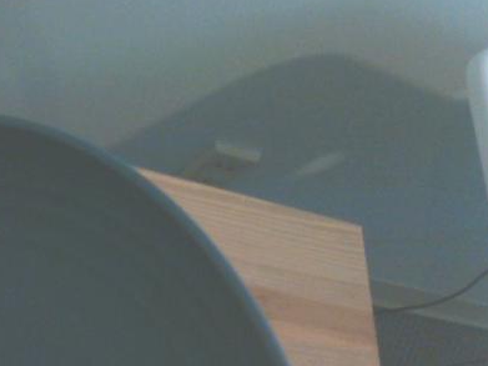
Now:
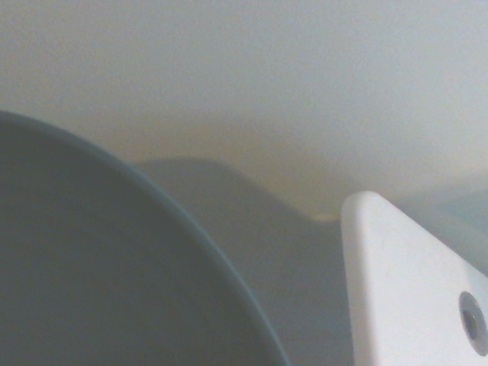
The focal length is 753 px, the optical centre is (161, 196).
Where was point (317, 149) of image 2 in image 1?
[436, 19]
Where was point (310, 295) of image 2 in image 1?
[470, 183]
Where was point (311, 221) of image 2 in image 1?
[450, 100]
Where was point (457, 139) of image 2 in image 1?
out of view
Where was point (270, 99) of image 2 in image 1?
out of view
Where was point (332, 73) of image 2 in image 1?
out of view
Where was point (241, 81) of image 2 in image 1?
out of view
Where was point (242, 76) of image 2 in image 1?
out of view
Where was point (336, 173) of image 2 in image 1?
[464, 41]
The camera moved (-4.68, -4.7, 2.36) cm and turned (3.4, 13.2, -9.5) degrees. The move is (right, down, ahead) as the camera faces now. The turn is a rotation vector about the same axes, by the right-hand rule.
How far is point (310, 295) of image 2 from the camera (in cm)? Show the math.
In image 1: (470, 183)
Lens distortion: small
Corrected for the turn = (470, 183) rotated by (-3.4, -13.2, 9.5) degrees = (277, 261)
Parallax in y = 261 − 295 = -34 px
Pixels from centre = 261 − 196 = 65 px
Depth = (focal length × move down − pixels from centre × move ahead) ÷ parallax = (753 × (-4.7) − 65 × 2.36) ÷ (-34) = (-3539.1 − 153.4) ÷ (-34) = -3692.5 ÷ (-34) = 108.6 cm
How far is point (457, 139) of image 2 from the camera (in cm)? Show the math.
In image 1: out of view, so can't triangulate
Estimated depth ≈ 74.8 cm
